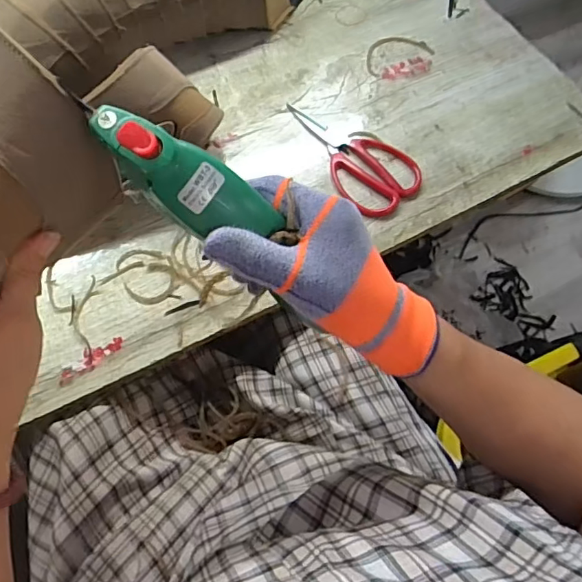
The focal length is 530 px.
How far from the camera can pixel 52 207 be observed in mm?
285

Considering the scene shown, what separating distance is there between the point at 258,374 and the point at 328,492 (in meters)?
0.217

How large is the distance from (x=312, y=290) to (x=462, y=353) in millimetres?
109

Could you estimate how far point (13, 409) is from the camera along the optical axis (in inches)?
11.81

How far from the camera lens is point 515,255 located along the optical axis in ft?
3.976

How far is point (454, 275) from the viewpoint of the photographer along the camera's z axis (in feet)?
3.495

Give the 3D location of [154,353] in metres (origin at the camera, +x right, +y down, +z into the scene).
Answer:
(-0.136, 0.058, 0.527)

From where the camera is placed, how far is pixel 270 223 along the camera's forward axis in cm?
30.3

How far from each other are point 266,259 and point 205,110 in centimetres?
31.9

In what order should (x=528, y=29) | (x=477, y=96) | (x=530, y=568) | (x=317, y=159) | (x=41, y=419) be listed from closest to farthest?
(x=530, y=568) < (x=41, y=419) < (x=317, y=159) < (x=477, y=96) < (x=528, y=29)

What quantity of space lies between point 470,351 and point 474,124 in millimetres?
437

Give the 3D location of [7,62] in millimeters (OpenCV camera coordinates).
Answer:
(-144, -116, 246)

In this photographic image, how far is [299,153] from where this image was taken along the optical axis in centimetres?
63.7

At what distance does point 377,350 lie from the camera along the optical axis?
32.4 cm

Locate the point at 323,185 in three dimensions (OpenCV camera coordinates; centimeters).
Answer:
(3.8, -12.9, 62.4)

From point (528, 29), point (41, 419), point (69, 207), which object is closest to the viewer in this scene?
point (69, 207)

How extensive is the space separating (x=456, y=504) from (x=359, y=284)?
5.20 inches

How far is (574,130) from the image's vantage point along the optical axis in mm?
686

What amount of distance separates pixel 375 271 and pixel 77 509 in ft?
1.121

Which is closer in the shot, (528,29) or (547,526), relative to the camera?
(547,526)

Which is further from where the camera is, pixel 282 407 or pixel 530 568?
pixel 282 407

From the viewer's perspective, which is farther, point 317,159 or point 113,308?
point 317,159

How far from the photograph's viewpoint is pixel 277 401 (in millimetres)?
578
